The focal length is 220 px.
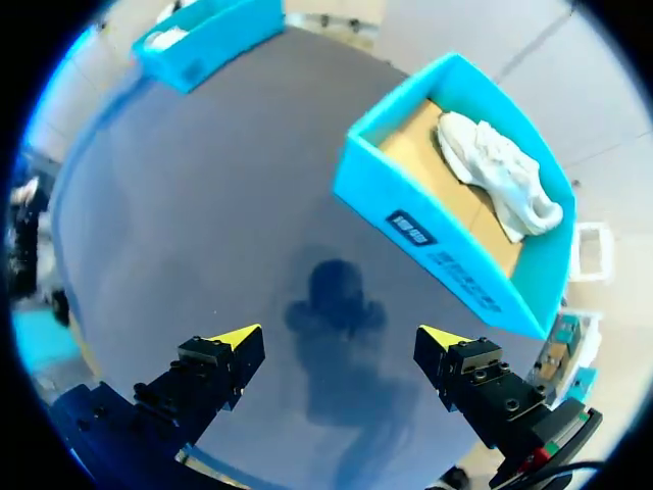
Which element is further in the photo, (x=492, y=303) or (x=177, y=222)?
(x=177, y=222)

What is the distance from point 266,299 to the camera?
27.5 cm

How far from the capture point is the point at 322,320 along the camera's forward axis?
0.28 meters

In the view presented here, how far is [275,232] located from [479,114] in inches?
16.28

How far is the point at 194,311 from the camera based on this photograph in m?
0.26

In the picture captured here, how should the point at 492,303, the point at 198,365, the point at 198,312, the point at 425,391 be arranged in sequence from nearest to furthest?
the point at 198,365, the point at 492,303, the point at 198,312, the point at 425,391

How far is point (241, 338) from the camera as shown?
89 mm

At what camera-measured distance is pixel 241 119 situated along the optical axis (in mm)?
286

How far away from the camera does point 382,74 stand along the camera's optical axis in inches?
12.94

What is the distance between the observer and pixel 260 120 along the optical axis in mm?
290

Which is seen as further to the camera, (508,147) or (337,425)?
(337,425)

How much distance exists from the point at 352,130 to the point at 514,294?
0.23 metres

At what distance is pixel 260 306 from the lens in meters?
0.27

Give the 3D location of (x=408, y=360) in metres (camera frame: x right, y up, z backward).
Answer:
(0.107, -0.174, -0.296)

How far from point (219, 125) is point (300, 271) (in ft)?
0.95

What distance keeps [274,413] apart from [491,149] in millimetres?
534

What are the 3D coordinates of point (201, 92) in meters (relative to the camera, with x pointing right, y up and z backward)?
(-0.287, 0.326, -0.278)

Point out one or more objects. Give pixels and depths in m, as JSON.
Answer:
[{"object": "shoebox", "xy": [430, 232], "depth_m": 0.206}]
